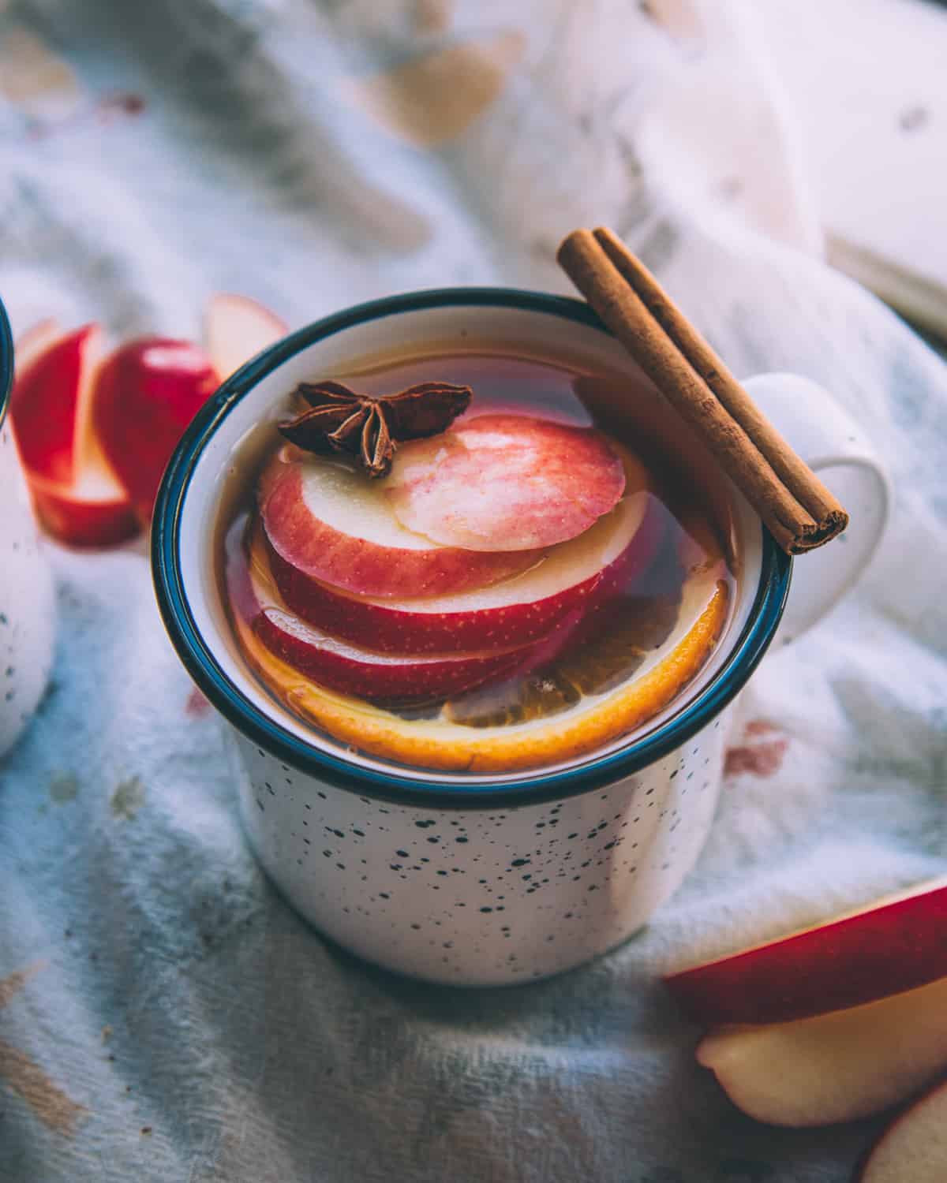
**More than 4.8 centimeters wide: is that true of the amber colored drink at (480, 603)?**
yes

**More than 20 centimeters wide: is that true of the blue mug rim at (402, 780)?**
no

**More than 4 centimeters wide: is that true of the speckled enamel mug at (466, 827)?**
yes

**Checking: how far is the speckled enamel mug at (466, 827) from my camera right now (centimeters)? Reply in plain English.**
The speckled enamel mug at (466, 827) lies at roughly 24.9 centimeters from the camera.

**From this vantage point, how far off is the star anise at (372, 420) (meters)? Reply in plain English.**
The range from the camera to the star anise at (372, 420) is 0.285 meters.

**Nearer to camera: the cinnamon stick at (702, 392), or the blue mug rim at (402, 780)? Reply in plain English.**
In the comparison between the cinnamon stick at (702, 392) and the blue mug rim at (402, 780), the closer to the camera is the blue mug rim.

